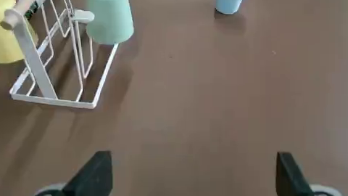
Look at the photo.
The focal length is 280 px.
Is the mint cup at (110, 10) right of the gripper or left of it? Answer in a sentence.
To grasp the mint cup at (110, 10), the jaws have to slide left.
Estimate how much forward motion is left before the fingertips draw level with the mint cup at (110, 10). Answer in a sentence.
In the pointing direction, the distance still to close between the jaws and the mint cup at (110, 10) is 27 cm.
